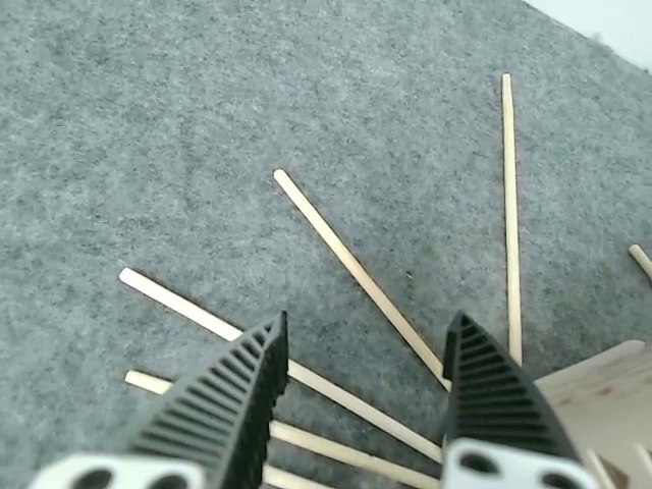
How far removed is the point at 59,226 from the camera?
0.202 metres

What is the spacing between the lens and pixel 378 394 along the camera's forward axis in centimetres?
21.8

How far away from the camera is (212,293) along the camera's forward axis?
8.33 inches

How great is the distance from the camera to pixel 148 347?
0.640 feet

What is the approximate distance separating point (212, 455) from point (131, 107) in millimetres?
198

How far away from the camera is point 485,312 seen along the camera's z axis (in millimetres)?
249

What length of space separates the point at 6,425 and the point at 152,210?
10.3cm

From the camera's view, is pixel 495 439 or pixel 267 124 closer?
pixel 495 439

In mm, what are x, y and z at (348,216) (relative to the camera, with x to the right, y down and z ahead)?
(13, -17, 247)

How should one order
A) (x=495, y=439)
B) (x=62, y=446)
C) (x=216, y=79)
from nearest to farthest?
1. (x=495, y=439)
2. (x=62, y=446)
3. (x=216, y=79)

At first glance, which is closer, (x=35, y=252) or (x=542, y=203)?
(x=35, y=252)

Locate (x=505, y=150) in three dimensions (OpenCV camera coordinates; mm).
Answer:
(113, -61, 290)

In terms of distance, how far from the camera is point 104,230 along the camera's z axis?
207mm

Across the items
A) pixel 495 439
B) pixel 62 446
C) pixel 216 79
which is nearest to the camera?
pixel 495 439

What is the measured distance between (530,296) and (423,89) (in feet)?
0.463

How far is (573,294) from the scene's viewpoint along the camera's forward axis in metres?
0.267

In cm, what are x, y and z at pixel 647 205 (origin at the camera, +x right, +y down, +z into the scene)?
(20.9, -2.8, 29.9)

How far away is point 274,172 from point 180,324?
0.304 ft

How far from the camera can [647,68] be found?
34.8 centimetres

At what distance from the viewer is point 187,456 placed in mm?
84

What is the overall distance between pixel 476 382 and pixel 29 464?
167mm

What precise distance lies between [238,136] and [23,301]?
0.126 m
